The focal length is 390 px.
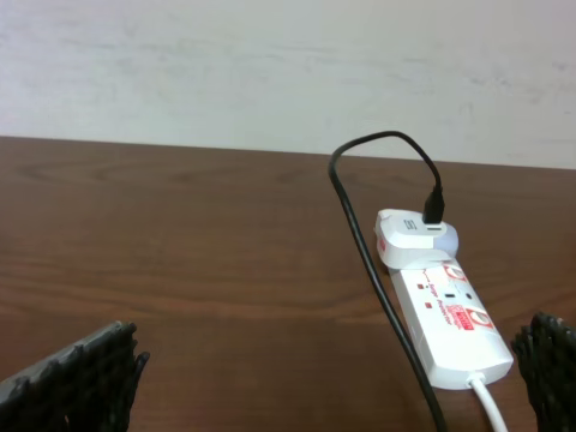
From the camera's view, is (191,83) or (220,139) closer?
(191,83)

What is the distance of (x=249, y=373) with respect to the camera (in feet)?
0.904

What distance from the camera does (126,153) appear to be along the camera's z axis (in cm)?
58.2

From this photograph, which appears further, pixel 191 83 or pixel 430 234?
pixel 191 83

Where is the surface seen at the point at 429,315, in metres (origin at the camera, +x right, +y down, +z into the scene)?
(0.110, 0.077, 0.296)

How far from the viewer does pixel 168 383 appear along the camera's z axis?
0.268 metres

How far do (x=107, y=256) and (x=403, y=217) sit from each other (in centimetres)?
28.3

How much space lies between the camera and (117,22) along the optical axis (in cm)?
51.4

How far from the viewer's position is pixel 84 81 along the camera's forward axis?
21.82 inches

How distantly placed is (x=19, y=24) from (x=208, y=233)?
0.379 m

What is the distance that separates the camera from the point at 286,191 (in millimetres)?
506

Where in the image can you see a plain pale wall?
(239, 72)

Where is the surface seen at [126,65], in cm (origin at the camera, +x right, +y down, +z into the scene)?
(-21.8, -20.5, 54.3)

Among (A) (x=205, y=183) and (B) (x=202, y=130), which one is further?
(B) (x=202, y=130)

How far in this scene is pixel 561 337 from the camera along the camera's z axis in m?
0.076

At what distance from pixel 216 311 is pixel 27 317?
0.472 feet

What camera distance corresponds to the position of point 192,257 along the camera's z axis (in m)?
0.384

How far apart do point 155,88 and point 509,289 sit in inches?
20.15
